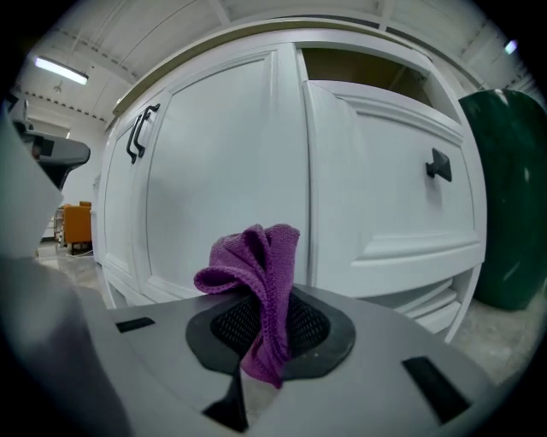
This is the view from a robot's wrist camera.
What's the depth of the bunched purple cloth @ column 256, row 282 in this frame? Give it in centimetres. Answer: about 7.6 cm
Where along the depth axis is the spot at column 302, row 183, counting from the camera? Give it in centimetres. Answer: about 11.2 cm
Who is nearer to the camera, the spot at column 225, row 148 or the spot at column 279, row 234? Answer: the spot at column 279, row 234
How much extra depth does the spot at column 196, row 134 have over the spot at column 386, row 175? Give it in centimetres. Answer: about 4.2 cm
